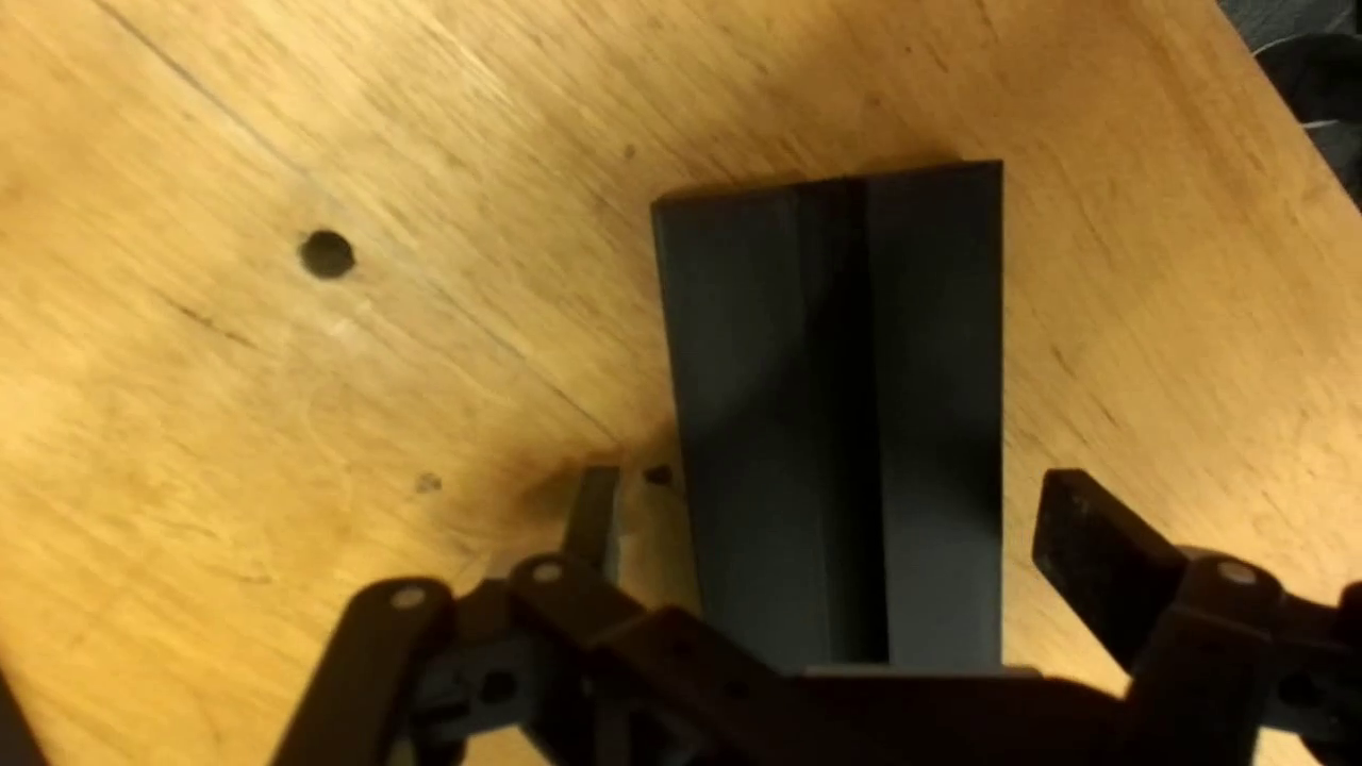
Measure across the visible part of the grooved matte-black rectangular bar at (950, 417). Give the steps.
Real size ~ 2.4 cm
Edge pixels: (879, 418), (1002, 417)
Size in pixels = sqrt((1002 - 879)**2 + (418 - 417)**2) = 123 px
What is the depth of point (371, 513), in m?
0.162
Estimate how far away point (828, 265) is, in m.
0.142
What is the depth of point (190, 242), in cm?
14.3
